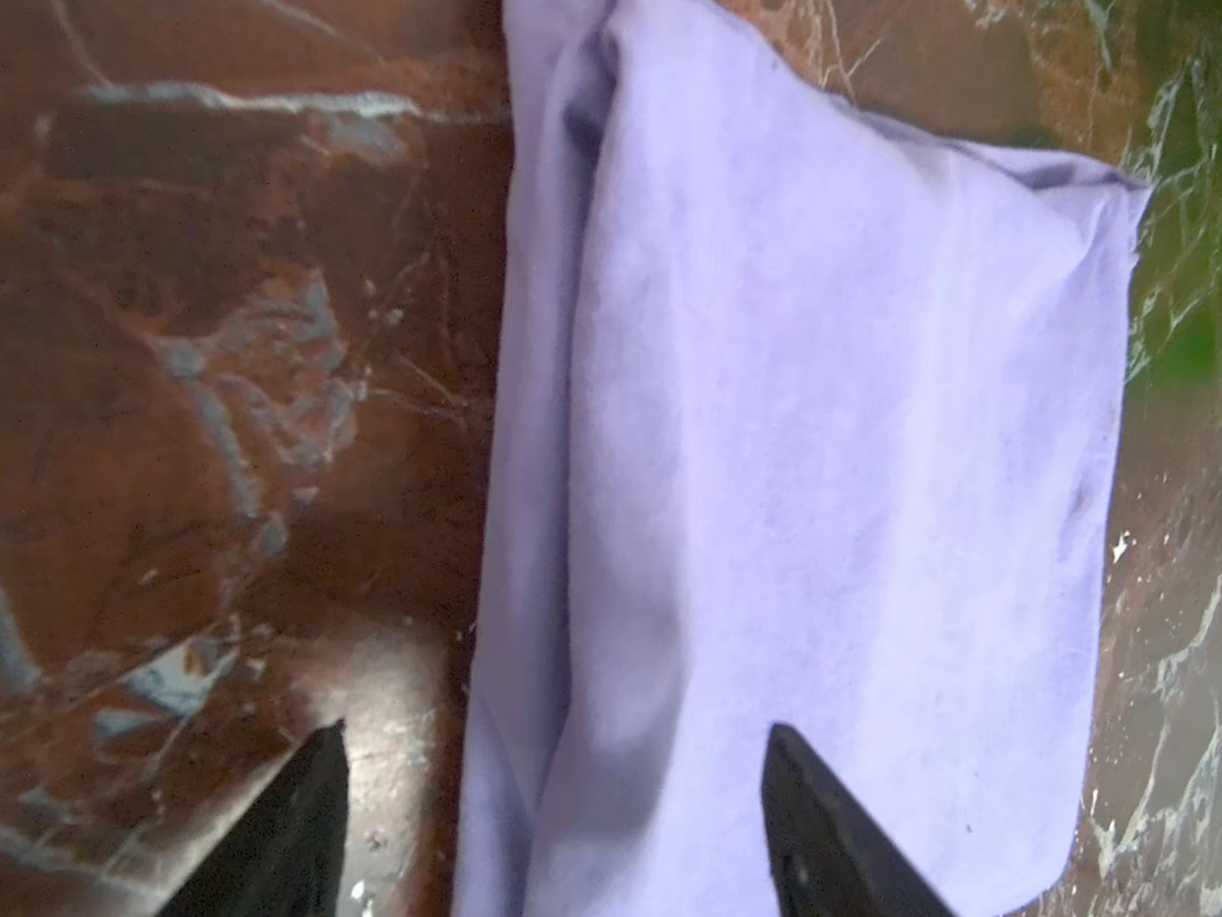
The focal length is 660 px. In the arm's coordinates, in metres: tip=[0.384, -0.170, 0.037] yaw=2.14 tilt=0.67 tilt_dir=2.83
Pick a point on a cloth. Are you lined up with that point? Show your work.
Cloth: pixel (817, 334)
Where the gripper would land if lowered straight down: (502, 723)
Offset right in the image: about 0.065 m
Offset up in the image: about 0.058 m
Image right, in the arm's axes = (cos(yaw), sin(yaw)) = (cos(2.14), sin(2.14)) = (-0.539, 0.842)
Image up, in the arm's axes = (-sin(yaw), cos(yaw)) = (-0.842, -0.539)
Move = offset right * image right + offset up * image up = 0.065 * (-0.539, 0.842) + 0.058 * (-0.842, -0.539) = (-0.084, 0.023) m
Target = tip + move = (0.384, -0.170) + (-0.084, 0.023) = (0.300, -0.147) m
Distance to move = sqrt((-0.084)^2 + 0.023^2) = 0.087 m
Lined up (within 0.02 m)? 0.087 >= 0.02, so no
